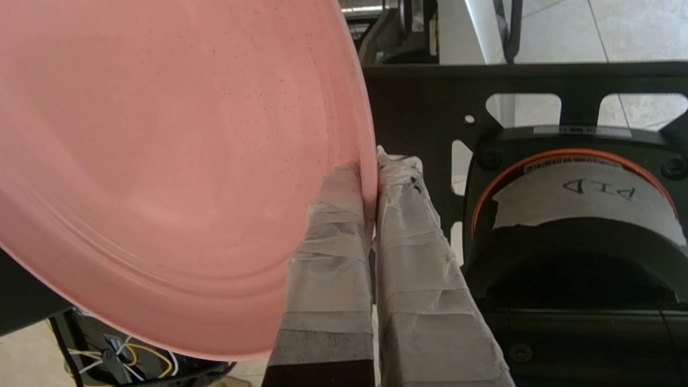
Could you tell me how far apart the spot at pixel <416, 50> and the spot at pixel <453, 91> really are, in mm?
Somewhere around 709 mm.
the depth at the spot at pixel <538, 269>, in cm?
Its depth is about 17.5 cm.
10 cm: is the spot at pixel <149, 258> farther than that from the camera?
yes
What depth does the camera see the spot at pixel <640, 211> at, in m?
0.183 m.
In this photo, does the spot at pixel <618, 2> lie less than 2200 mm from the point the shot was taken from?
yes
